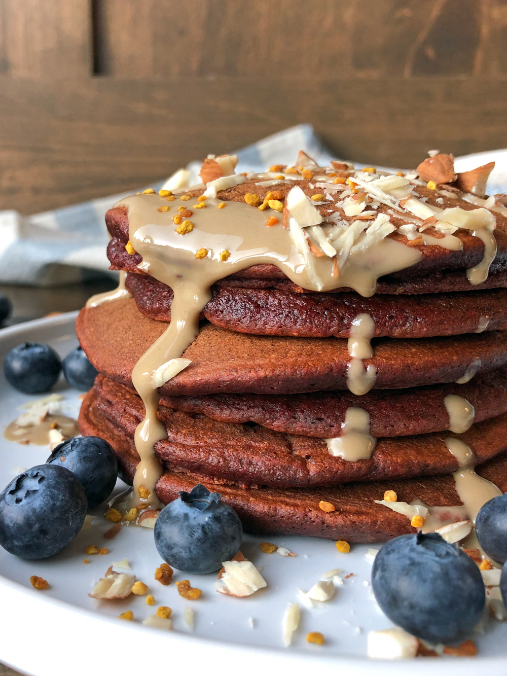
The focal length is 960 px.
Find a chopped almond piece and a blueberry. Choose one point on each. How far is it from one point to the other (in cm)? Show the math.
Chopped almond piece: at (437, 169), depth ~ 18.5 cm
Blueberry: at (429, 586), depth ~ 13.1 cm
Difference in the image plane ~ 6.7 cm
Depth difference = 18.5 - 13.1 = 5.4 cm
Distance = sqrt(difference in the image plane**2 + depth difference**2) = sqrt(6.7**2 + 5.4**2) = 8.6 cm
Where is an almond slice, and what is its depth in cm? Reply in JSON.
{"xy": [240, 579], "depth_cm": 14.4}
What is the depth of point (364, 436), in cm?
16.0
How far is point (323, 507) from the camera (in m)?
0.157
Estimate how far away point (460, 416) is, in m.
0.163
